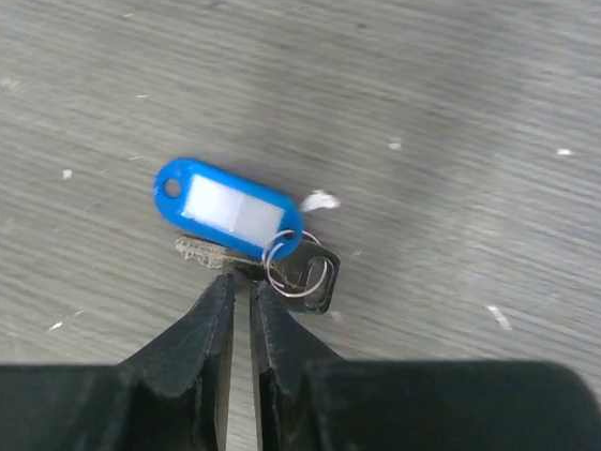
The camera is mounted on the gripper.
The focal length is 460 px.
Depth-wise, point x=242, y=18 or point x=116, y=284: which comes first? Closer: point x=242, y=18
Looking at this photo, what's the depth of point x=540, y=115 in cm? It's roughly 13.3 cm from the lens.
Is the separation between point x=254, y=83 and the camera under 23 cm? Answer yes or no. yes
What distance separates point x=445, y=254 from the camera in cm? Somewhere near 14.3 cm.
Would you say point x=476, y=340 sits under 7 cm away from the camera? Answer yes or no. no
Guess how far point x=272, y=201 is from the lens. In cm, please. Looks like 13.7 cm.
